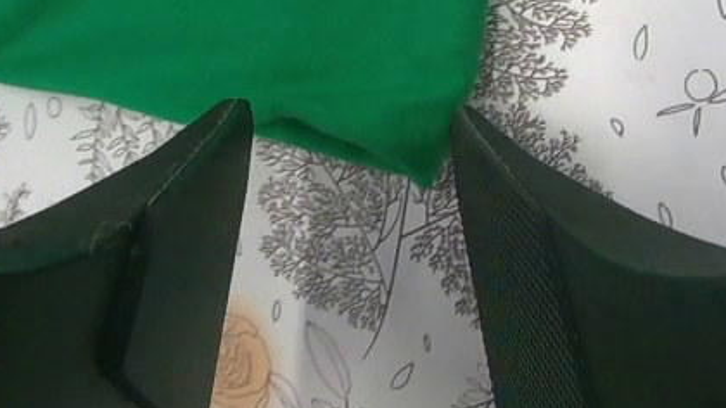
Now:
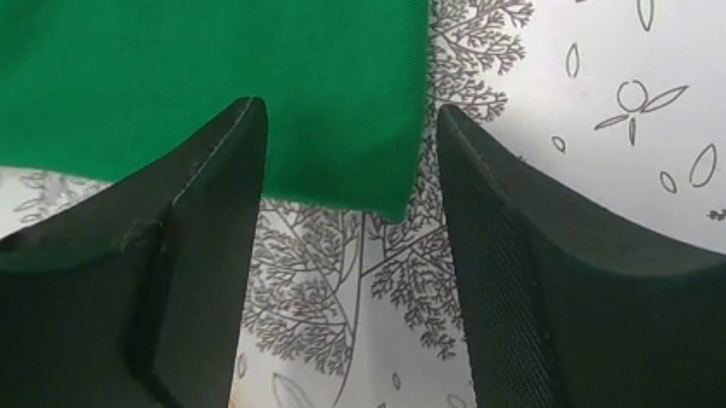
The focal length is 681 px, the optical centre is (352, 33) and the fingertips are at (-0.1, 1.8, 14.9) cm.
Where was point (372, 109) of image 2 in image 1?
[425, 72]
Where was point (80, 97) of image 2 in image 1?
[140, 35]
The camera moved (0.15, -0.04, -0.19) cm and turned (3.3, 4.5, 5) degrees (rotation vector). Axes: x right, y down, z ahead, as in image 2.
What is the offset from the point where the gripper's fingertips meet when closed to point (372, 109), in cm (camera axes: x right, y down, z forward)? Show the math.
Same point in image 1: (425, 72)
Lens distortion: small
With the camera's turn undone = (425, 72) rotated by (-3.3, -4.5, -5) degrees = (376, 107)
Disparity in x = 376 - 372 = 4 px, too small to triangulate
Depth by eye ~ 16.7 cm
Right of the camera = (x - centre x) * depth / focal length = (372 - 352) * 16.7 / 681 = 0.5 cm
Down from the camera = (y - centre y) * depth / focal length = (109 - 33) * 16.7 / 681 = 1.9 cm
Offset = (right, down, depth) - fingertips = (0.5, 1.9, 16.7) - (-0.1, 1.8, 14.9) = (0.6, 0.1, 1.8) cm
Would the fingertips close on that exact spot? maybe
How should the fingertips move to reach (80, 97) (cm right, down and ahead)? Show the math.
Same point in image 1: (140, 35)
Lens distortion: small
With the camera's turn undone = (140, 35) rotated by (-3.3, -4.5, -5) degrees = (82, 96)
Disparity in x = 82 - 80 = 2 px, too small to triangulate
Depth by eye ~ 19.0 cm
Right of the camera = (x - centre x) * depth / focal length = (80 - 352) * 19.0 / 681 = -7.6 cm
Down from the camera = (y - centre y) * depth / focal length = (97 - 33) * 19.0 / 681 = 1.8 cm
Offset = (right, down, depth) - fingertips = (-7.6, 1.8, 19.0) - (-0.1, 1.8, 14.9) = (-7.5, 0.0, 4.1) cm
Would the fingertips close on that exact spot? no
